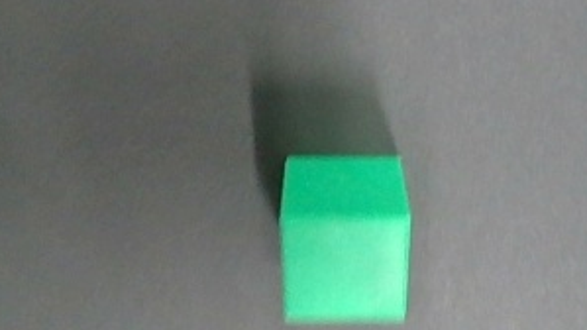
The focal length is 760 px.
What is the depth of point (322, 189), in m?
0.218
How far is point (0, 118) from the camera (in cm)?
23.0
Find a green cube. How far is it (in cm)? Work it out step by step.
Location: (344, 238)
Edges: (345, 154), (345, 323)
Apparent size = 323 - 154 = 169 px
Physical size ≈ 5.0 cm
Distance = focal length × physical size / apparent size = 760 × 5.0 / 169 = 22.5 cm
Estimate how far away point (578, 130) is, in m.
0.230
